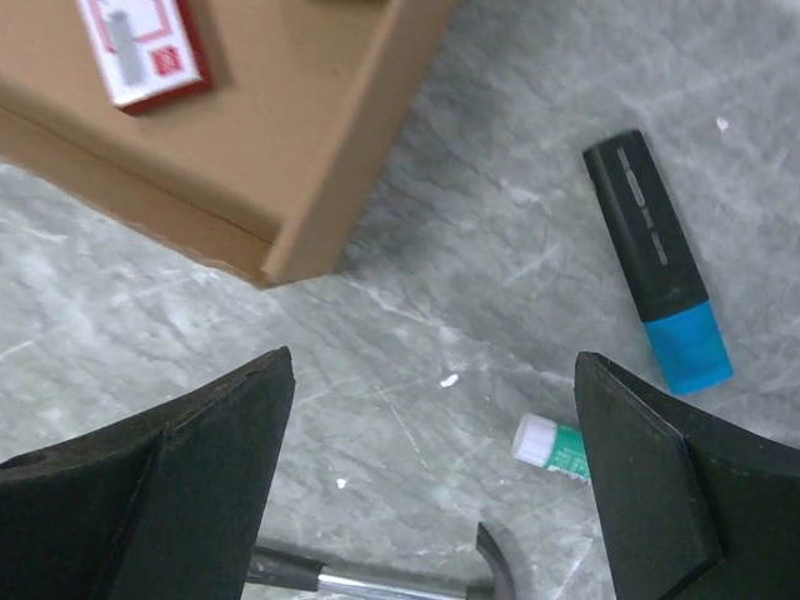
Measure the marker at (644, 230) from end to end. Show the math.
Real size ≈ 10.4 cm
Edges: (609, 139), (706, 387)
Size in pixels = √((706 - 609)² + (387 - 139)²) = 266 px
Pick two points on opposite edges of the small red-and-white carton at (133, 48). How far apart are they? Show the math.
Real size ≈ 4.0 cm
Edges: (96, 61), (194, 29)
Size in pixels = √((194 - 96)² + (61 - 29)²) = 103 px
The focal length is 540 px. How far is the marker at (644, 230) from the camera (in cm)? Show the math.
Depth = focal length · real size / size in pixels = 540 · 10.4 / 266 = 21.1 cm
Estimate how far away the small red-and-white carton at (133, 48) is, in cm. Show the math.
Depth = focal length · real size / size in pixels = 540 · 4.0 / 103 = 21.0 cm
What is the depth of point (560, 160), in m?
0.223
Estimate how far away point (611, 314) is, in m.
0.228
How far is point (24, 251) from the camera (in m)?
0.241
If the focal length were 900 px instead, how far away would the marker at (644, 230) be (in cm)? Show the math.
Depth = focal length · real size / size in pixels = 900 · 10.4 / 266 = 35.2 cm
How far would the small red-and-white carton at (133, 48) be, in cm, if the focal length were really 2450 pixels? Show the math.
Depth = focal length · real size / size in pixels = 2450 · 4.0 / 103 = 95.1 cm
